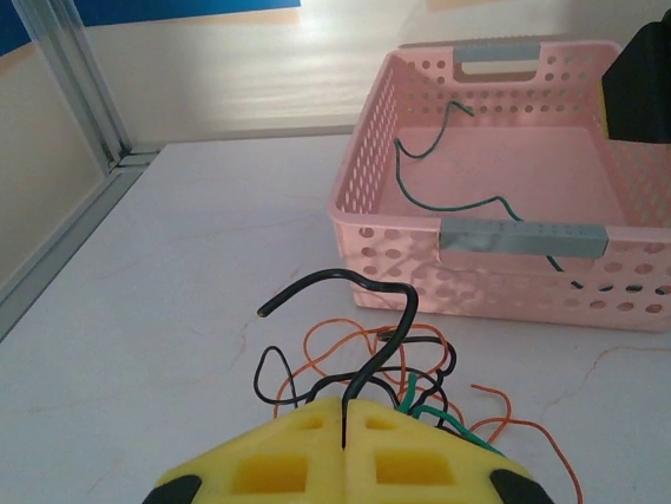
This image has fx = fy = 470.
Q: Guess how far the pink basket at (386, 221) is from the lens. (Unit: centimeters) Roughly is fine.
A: 25 cm
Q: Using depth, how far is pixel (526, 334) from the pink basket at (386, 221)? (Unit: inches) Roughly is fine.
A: 5 in
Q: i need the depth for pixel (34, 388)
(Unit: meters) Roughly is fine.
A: 0.29 m
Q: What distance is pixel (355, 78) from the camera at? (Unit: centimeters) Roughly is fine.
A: 51 cm
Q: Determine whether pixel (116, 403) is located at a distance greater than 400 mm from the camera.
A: No
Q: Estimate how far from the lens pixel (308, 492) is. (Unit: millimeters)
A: 60 mm
